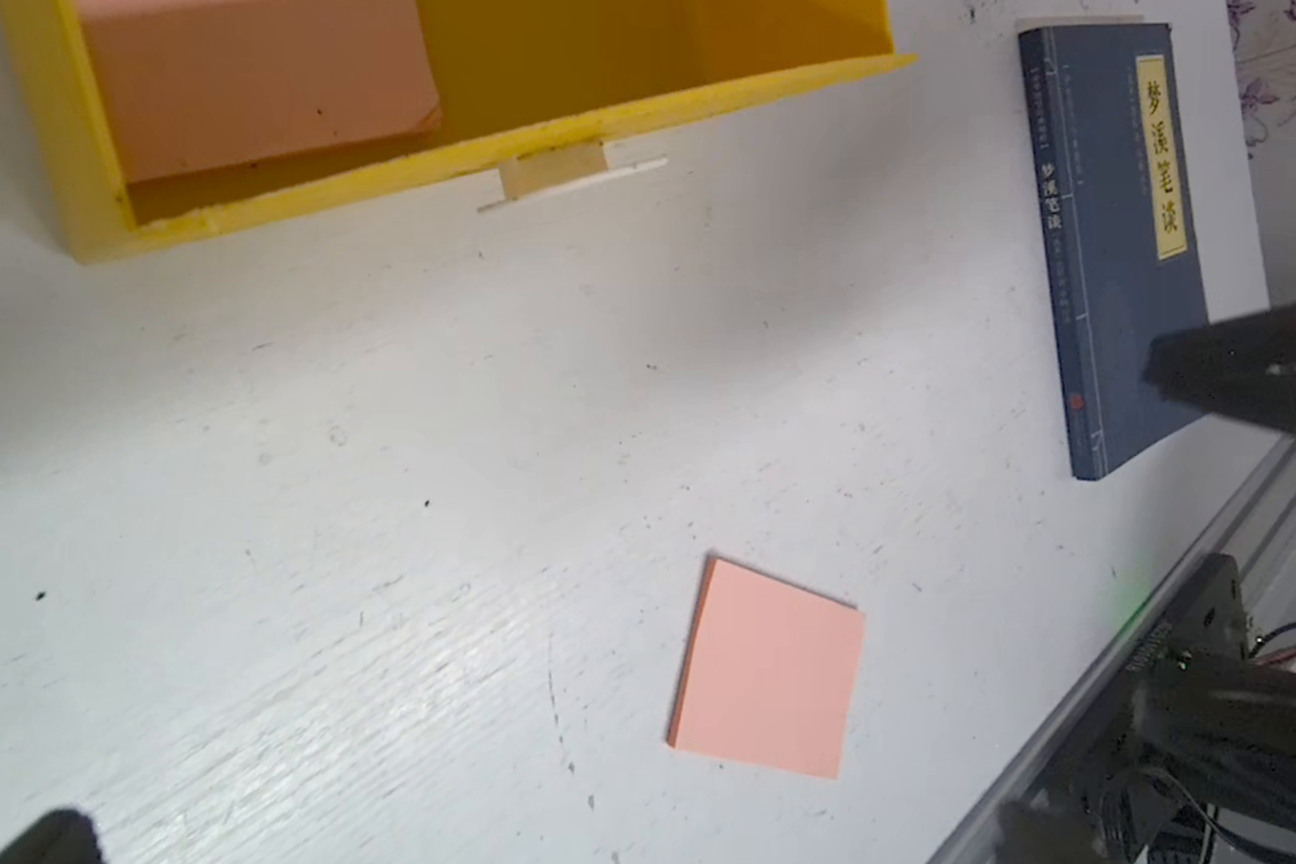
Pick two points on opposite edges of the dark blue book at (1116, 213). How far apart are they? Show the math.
Physical size ≈ 18.5 cm
Edge pixels: (1094, 23), (1145, 448)
Apparent size = √((1145 − 1094)² + (448 − 23)²) = 428 px
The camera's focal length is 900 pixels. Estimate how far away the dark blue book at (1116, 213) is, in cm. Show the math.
Depth = focal length × physical size ÷ apparent size = 900 × 18.5 ÷ 428 = 38.9 cm
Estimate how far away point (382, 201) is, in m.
0.209
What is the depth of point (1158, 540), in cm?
45.1
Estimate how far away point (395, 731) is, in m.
0.208
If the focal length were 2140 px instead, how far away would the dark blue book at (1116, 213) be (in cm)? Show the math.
Depth = focal length × physical size ÷ apparent size = 2140 × 18.5 ÷ 428 = 92.5 cm
